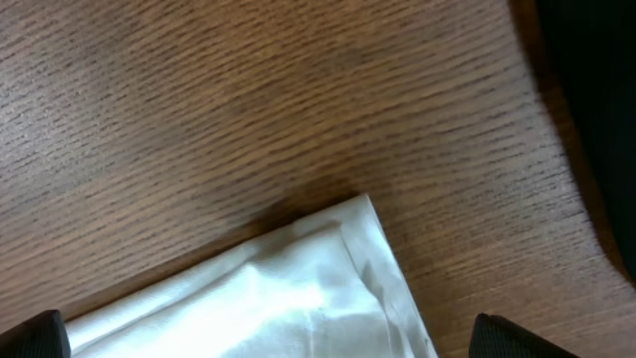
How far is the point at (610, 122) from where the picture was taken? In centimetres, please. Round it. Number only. 13
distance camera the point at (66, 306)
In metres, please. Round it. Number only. 0.14
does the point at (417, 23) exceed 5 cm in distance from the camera Yes.
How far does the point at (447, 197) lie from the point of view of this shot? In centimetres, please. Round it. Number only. 14
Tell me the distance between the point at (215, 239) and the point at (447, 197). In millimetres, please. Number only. 77
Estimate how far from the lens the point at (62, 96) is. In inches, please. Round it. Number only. 5
